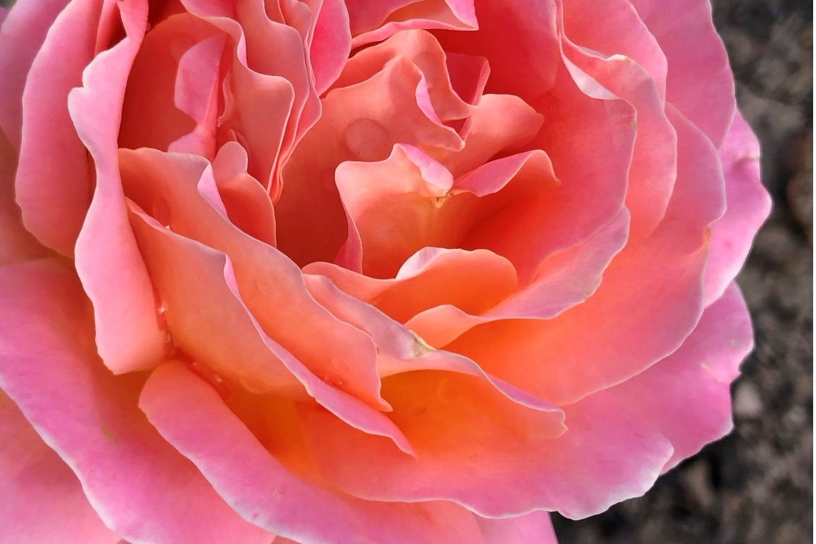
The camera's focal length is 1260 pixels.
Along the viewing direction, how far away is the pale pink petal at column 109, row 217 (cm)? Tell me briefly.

Maybe 13.3 cm.

